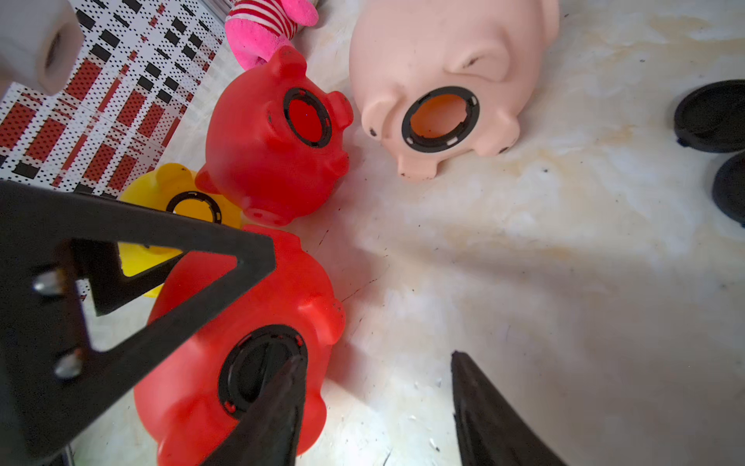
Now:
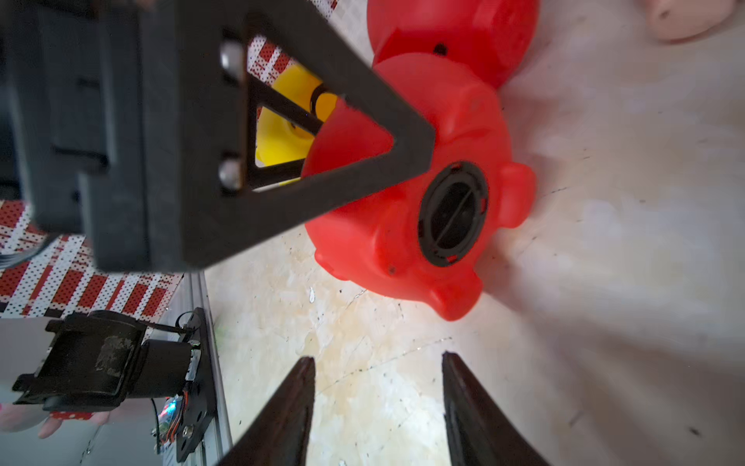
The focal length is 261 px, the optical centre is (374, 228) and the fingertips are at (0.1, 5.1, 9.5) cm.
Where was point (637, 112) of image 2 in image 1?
[409, 224]
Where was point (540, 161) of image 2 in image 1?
[363, 255]
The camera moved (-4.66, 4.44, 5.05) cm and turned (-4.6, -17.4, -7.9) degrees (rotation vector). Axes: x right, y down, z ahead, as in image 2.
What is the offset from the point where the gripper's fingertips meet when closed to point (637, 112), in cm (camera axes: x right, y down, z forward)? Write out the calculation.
Same point in image 1: (409, 224)
Lens distortion: small
With the camera's turn undone = (409, 224) rotated by (4.6, 17.4, 7.9) degrees = (498, 213)
Disparity in x = 498 - 637 = -139 px
Pixels from centre = 498 - 374 = 124 px
Depth = (focal length × move right - pixels from centre × move ahead) / disparity = (261 × (-4.66) - 124 × 5.05) / (-139) = (-1216.26 - 626.2) / (-139) = -1842.46 / (-139) = 13.3 cm
Right of the camera ≈ 13.5 cm
Down from the camera ≈ -5.6 cm
Offset = (right, down, depth) - fingertips = (13.5, -5.6, 13.3) - (0.1, 5.1, 9.5) = (13.4, -10.7, 3.8) cm
Would closing now pinch that exact spot? no
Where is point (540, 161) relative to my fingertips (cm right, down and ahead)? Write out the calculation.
Same point in image 1: (363, 255)
Lens distortion: small
With the camera's turn undone = (363, 255) rotated by (4.6, 17.4, 7.9) degrees = (441, 238)
Disparity in x = 441 - 540 = -99 px
Pixels from centre = 441 - 374 = 67 px
Depth = (focal length × move right - pixels from centre × move ahead) / disparity = (261 × (-4.66) - 67 × 5.05) / (-99) = (-1216.26 - 338.35) / (-99) = -1554.61 / (-99) = 15.7 cm
Right of the camera ≈ 9.9 cm
Down from the camera ≈ -3.8 cm
Offset = (right, down, depth) - fingertips = (9.9, -3.8, 15.7) - (0.1, 5.1, 9.5) = (9.8, -8.9, 6.2) cm
Would closing now pinch that exact spot? no
